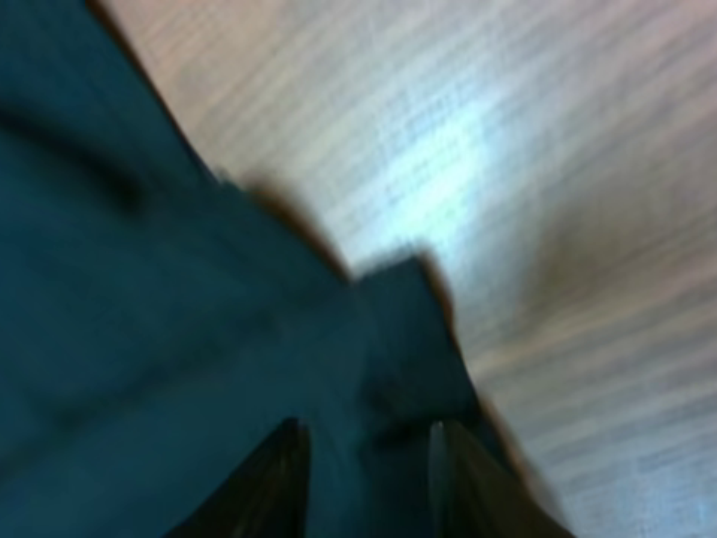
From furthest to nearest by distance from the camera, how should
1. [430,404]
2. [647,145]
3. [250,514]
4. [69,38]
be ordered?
[69,38]
[430,404]
[647,145]
[250,514]

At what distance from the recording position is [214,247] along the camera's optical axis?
0.497ft

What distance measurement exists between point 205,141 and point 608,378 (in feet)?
0.440

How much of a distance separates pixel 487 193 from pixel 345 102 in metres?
0.047

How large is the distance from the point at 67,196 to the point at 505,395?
0.153 m

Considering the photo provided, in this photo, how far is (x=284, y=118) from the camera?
0.466ft

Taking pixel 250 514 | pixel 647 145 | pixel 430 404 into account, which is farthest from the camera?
pixel 430 404

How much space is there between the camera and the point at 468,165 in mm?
129

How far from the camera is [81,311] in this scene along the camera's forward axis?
172 mm

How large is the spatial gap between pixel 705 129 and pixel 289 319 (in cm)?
12.0

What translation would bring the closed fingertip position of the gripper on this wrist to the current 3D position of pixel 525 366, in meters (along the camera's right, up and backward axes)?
(0.044, 0.008, -0.036)

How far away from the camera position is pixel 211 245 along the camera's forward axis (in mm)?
152

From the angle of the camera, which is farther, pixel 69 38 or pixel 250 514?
pixel 69 38

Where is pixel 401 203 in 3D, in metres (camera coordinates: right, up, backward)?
(0.012, 0.018, -0.135)

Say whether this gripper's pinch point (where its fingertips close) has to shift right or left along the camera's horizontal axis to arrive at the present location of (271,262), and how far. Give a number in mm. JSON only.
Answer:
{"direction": "left", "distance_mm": 28}

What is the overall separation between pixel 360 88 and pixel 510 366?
0.087m

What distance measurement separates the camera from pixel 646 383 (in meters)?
0.122

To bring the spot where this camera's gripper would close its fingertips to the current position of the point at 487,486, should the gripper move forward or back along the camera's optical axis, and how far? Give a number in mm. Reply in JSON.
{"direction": "back", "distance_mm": 30}

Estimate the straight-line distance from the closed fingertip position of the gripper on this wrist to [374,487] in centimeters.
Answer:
6.1

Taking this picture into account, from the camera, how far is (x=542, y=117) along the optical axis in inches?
4.81

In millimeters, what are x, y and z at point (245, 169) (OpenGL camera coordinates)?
(-34, 30, -148)

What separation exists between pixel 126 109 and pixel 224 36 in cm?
4.2

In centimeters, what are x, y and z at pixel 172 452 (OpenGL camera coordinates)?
(-6.4, -6.3, -16.9)

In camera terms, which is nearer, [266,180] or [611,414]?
[611,414]

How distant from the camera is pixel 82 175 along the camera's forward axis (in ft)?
0.535

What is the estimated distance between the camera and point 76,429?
0.596 ft
